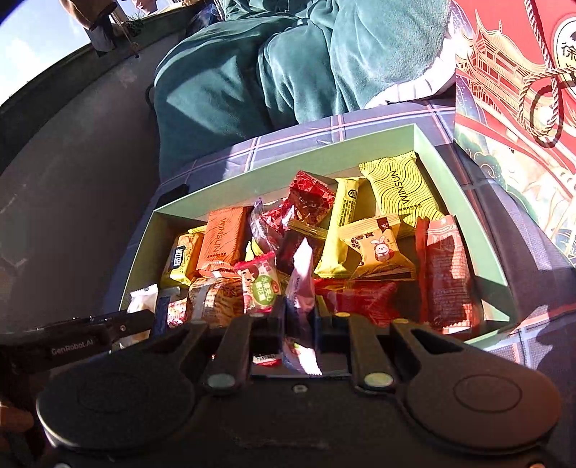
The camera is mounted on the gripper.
<question>Which one is closer to the lens, the spot at (460, 277) or the spot at (498, 155), in this image? Return JSON.</question>
<answer>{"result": "spot at (460, 277)"}</answer>
<question>The spot at (345, 241) is how far from the spot at (283, 281)? I need it in cm. Return JSON.</question>
<answer>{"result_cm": 6.8}</answer>
<question>What's the range from the camera to the spot at (274, 113)? I need it in cm. Return JSON.</question>
<answer>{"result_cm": 56.7}</answer>
<question>what is the distance from camera to the spot at (402, 46) minus the distance to the spot at (345, 241)
I need it in cm. Return JSON.</question>
<answer>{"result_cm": 3.8}</answer>
<question>Find the depth of the spot at (283, 281). I need it in cm. Return JSON.</question>
<answer>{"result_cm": 24.0}</answer>
